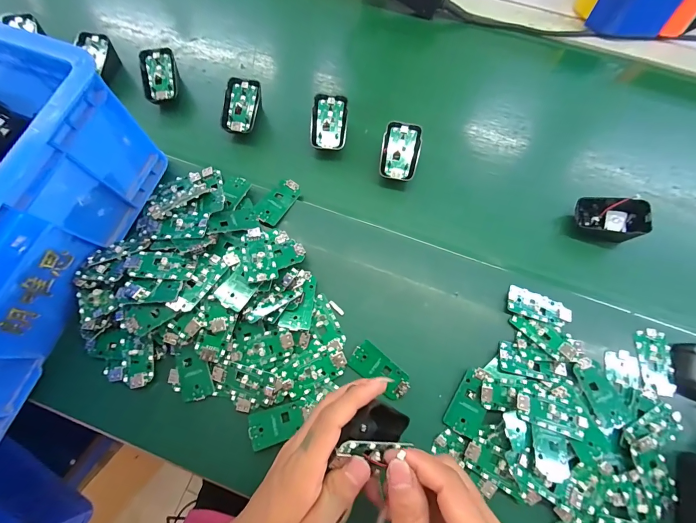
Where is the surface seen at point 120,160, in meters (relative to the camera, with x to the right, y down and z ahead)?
(-0.239, -0.106, 0.352)

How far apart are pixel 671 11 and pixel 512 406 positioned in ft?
1.972

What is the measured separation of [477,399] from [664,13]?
2.002ft

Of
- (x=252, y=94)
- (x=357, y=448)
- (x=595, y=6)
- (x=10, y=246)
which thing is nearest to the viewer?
(x=357, y=448)

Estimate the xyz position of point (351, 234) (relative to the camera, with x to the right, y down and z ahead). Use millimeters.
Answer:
(4, -31, 390)

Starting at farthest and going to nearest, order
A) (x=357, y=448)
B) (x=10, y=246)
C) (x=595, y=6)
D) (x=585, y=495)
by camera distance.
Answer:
1. (x=595, y=6)
2. (x=585, y=495)
3. (x=10, y=246)
4. (x=357, y=448)

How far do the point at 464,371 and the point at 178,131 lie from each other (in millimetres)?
476

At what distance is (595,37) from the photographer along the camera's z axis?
1.712 feet

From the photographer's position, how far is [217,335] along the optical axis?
0.332 meters

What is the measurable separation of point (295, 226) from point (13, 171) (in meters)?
0.237

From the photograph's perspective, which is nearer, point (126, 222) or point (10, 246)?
point (10, 246)

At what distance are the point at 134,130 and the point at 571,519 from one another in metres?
0.567

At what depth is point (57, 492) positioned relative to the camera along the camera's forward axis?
0.587m

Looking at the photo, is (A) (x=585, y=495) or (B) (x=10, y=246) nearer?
(B) (x=10, y=246)

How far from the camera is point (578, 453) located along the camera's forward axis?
30.8 centimetres

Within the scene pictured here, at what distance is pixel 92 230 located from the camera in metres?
0.359

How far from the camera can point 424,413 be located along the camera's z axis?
33.2 cm

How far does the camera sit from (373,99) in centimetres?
64.8

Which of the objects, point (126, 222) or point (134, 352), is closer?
point (134, 352)

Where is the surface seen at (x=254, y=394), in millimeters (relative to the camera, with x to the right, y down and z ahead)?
(-91, 130, 327)

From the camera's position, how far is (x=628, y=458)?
31.1 cm

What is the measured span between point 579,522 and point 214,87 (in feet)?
2.146

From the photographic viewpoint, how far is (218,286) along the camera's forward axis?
0.334m
